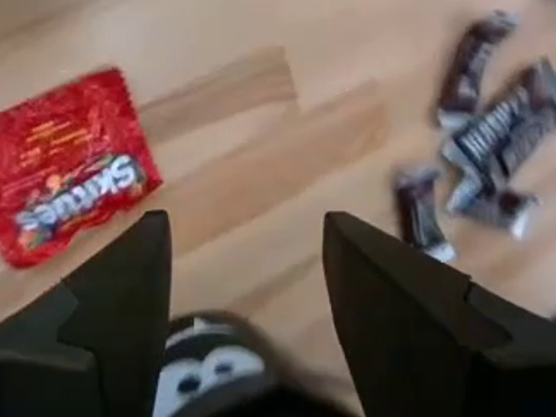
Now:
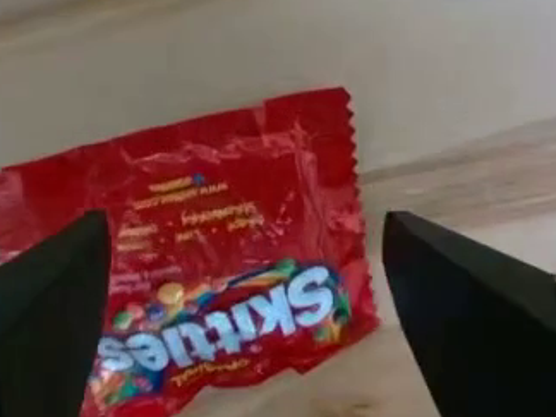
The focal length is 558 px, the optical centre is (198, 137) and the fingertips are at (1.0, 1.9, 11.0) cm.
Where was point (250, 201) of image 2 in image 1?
[83, 128]
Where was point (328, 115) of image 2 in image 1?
[113, 81]
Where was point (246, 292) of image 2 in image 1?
[90, 174]
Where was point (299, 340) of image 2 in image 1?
[121, 195]
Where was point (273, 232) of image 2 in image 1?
[97, 141]
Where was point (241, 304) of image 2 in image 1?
[88, 180]
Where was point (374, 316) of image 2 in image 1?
[159, 178]
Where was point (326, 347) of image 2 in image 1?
[136, 197]
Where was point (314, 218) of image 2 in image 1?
[117, 132]
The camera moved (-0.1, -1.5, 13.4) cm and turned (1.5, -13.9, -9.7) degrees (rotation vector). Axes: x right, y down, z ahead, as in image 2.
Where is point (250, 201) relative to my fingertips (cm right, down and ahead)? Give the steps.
Same point in image 1: (83, 128)
Lens distortion: small
Corrected for the turn = (83, 128) rotated by (-1.5, 13.9, 9.7) degrees = (221, 135)
Parallax in y = 135 − 201 = -66 px
Pixels from centre = 135 − 137 = -2 px
Depth = (focal length × move down − pixels from centre × move ahead) / parallax = (558 × (-1.5) − (-2) × 13.4) / (-66) = (-837 − (-26.8)) / (-66) = -810.2 / (-66) = 12.3 cm
Right of the camera = (x − centre x) × depth / focal length = (250 − 198) × 12.3 / 558 = 1.1 cm
Down from the camera = (y − centre y) × depth / focal length = (201 − 137) × 12.3 / 558 = 1.4 cm
Offset = (right, down, depth) − fingertips = (1.1, 1.4, 12.3) − (1.0, 1.9, 11.0) = (0.1, -0.5, 1.3) cm
Between the fingers? maybe
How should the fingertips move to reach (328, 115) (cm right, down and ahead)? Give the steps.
Same point in image 1: (113, 81)
Lens distortion: small
Corrected for the turn = (113, 81) rotated by (-1.5, 13.9, 9.7) degrees = (258, 94)
Parallax in x = 258 − 328 = -70 px
Pixels from centre = 258 − 198 = 60 px
Depth = (focal length × move right − pixels from centre × move ahead) / parallax = (558 × (-0.1) − 60 × 13.4) / (-70) = (-55.8 − 804) / (-70) = -859.8 / (-70) = 12.3 cm
Right of the camera = (x − centre x) × depth / focal length = (328 − 198) × 12.3 / 558 = 2.9 cm
Down from the camera = (y − centre y) × depth / focal length = (115 − 137) × 12.3 / 558 = -0.5 cm
Offset = (right, down, depth) − fingertips = (2.9, -0.5, 12.3) − (1.0, 1.9, 11.0) = (1.9, -2.4, 1.3) cm
Between the fingers? no
